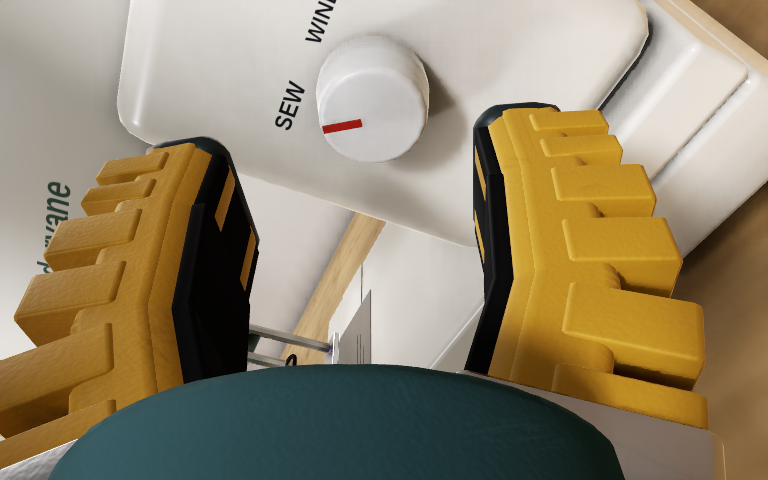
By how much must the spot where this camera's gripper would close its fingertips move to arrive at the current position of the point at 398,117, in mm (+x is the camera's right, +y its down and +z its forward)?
(10, -26, 28)

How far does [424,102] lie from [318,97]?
2.9 cm

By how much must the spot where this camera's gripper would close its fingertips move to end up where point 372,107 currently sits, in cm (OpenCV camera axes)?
(0.3, -2.8, 2.6)

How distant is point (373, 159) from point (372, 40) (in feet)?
0.10

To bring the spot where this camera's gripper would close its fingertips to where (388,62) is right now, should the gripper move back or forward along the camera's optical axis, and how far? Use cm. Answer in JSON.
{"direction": "forward", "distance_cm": 2.2}

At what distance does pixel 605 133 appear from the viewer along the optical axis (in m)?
0.10

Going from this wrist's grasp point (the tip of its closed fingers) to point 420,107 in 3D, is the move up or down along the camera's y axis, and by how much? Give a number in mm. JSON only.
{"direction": "up", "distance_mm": 28}

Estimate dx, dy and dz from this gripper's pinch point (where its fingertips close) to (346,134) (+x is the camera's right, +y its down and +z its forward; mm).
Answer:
(-4, -22, 31)

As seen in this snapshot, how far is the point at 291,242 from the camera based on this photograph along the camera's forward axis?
0.76m

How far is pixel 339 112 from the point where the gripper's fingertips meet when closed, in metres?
0.04

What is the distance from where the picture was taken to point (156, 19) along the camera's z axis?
14.6cm

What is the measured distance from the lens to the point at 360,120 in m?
0.14

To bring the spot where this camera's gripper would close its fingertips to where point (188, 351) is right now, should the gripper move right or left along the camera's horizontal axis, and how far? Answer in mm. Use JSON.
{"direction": "left", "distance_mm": 21}

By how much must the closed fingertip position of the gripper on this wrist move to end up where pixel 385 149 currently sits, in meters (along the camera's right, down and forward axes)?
(0.006, -0.018, 0.034)

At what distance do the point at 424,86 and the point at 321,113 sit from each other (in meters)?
0.03

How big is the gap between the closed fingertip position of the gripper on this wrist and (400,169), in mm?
63

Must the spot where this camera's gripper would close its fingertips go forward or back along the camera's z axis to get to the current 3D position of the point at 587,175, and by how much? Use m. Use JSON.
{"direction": "back", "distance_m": 0.028}

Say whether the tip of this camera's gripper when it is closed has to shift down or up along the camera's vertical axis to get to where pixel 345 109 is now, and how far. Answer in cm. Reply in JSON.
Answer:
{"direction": "up", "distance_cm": 2.8}

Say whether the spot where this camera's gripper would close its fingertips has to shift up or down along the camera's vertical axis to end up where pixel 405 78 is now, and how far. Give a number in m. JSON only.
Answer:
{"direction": "up", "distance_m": 0.034}

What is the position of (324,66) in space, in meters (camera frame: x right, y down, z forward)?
(-0.016, -0.047, 0.150)
